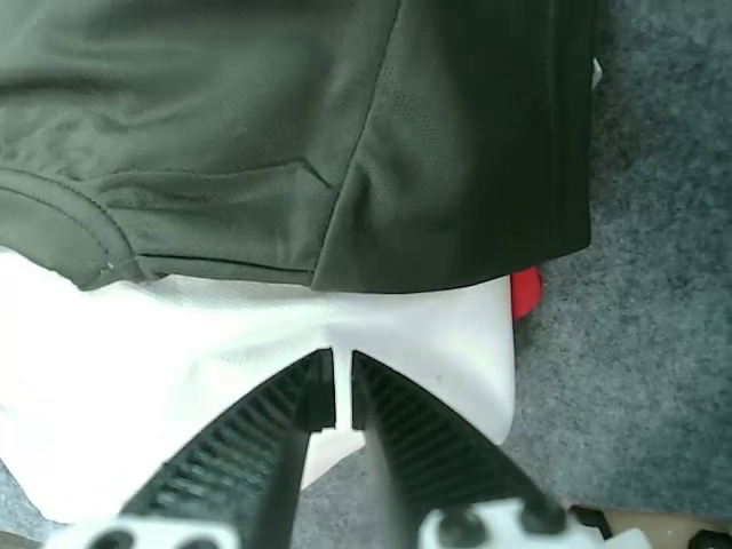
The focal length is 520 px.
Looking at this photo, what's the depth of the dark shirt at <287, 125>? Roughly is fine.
around 6 inches

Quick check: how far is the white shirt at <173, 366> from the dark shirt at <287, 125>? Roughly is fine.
around 3 inches

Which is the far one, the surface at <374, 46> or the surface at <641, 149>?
the surface at <641, 149>

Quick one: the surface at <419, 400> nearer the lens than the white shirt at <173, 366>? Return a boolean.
true

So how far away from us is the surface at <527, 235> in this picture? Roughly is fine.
around 7 inches

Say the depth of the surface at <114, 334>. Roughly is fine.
around 6 inches

